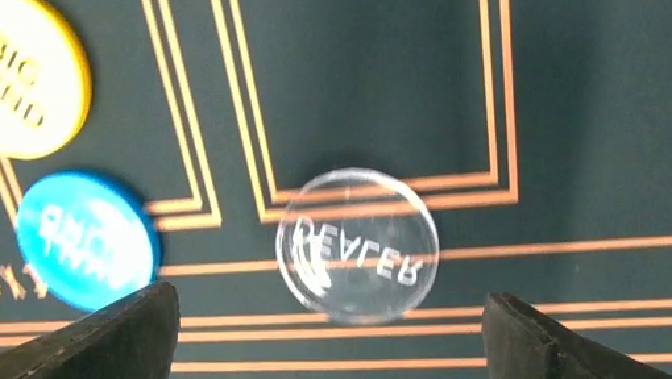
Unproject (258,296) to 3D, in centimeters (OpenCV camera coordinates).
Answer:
(-2.6, 3.6, 18.9)

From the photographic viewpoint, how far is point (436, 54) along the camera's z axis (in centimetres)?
15.2

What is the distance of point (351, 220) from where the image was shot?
6.80 inches

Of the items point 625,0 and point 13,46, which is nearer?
point 625,0

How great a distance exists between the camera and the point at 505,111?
153 millimetres

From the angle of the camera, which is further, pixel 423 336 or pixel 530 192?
pixel 423 336

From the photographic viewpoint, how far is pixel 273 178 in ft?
0.569

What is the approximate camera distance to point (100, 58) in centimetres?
17.2

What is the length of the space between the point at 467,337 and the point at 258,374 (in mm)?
76

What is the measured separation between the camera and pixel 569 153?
153 mm

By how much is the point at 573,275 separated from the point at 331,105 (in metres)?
0.087

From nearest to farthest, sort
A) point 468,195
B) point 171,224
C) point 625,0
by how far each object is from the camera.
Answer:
1. point 625,0
2. point 468,195
3. point 171,224

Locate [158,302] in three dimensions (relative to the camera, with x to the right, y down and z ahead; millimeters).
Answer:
(-43, 27, 135)

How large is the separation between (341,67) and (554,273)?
8.6cm

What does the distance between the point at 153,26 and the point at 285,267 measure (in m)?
0.081

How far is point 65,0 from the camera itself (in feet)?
0.553

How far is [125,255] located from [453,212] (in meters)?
0.108

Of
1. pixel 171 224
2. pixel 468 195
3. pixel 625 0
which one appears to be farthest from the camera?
pixel 171 224

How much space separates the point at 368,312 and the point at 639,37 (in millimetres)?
110

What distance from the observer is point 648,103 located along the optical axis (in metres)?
0.145

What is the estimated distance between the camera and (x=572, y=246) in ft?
0.529

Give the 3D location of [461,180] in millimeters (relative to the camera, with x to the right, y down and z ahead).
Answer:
(36, -2, 162)
